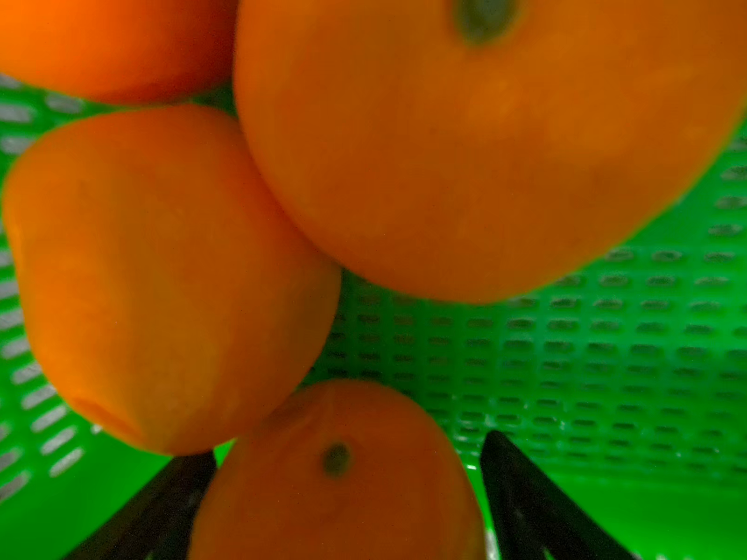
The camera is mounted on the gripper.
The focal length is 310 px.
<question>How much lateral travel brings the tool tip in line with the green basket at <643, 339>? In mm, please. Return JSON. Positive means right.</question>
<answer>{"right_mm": 84}</answer>
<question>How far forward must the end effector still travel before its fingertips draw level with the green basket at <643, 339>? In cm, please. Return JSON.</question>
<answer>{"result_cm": 1.1}</answer>
